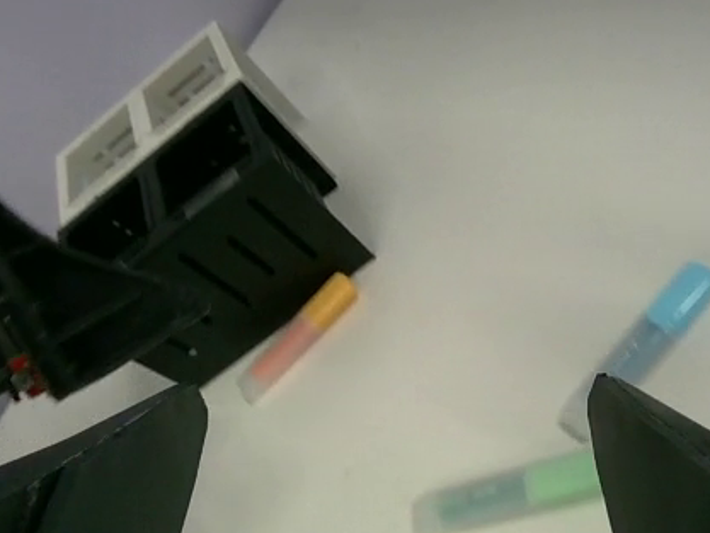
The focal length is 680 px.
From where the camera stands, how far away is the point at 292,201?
46.0cm

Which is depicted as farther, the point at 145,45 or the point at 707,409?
the point at 145,45

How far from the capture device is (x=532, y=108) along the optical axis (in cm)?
50.9

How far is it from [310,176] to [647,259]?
0.29 metres

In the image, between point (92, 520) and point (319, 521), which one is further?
point (319, 521)

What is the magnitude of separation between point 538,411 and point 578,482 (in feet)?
0.18

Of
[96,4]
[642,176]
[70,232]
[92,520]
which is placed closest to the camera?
[92,520]

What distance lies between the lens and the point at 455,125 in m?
0.55

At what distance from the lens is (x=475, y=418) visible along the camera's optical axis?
400mm

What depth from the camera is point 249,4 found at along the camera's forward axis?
2.722 ft

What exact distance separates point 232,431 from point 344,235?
0.17 m

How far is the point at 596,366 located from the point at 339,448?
177 mm

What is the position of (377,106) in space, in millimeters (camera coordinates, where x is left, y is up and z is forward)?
(-21, 144, 619)

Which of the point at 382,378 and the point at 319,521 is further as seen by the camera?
the point at 382,378

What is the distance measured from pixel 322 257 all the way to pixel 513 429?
0.20 meters

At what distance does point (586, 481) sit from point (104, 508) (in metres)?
0.28

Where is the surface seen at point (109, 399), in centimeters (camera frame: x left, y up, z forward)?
(21.8, -11.9, 61.5)

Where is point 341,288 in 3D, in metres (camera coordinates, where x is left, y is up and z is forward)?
(0.009, -0.017, 0.501)

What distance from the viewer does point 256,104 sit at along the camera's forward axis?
526 mm

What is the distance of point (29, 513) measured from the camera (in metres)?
0.09

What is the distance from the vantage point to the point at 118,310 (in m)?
0.32

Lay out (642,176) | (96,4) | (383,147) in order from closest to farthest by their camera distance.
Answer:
(642,176) < (383,147) < (96,4)

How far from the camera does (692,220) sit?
15.22 inches
